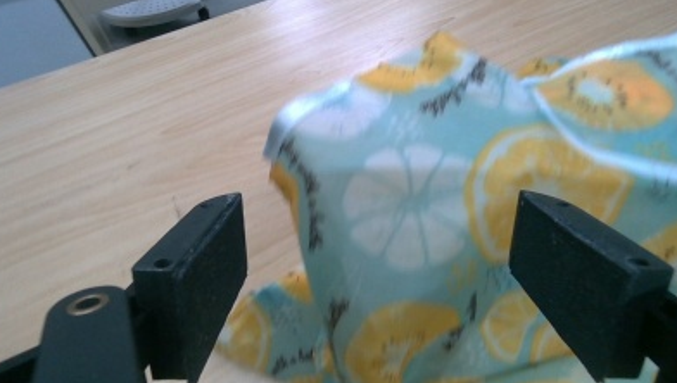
How far back from the lens is the point at <111, 94> in centimetres?
Answer: 37.3 centimeters
what is distance of the point at <116, 18> to the camera
Answer in centimetres.
Answer: 157.9 centimeters
Please identify which of the point at <149, 7> and the point at <612, 33> is nearest the camera.
Answer: the point at <612, 33>
Give the depth of the point at <7, 113> relative to the camera. Answer in centimetres.
Answer: 36.6 centimeters
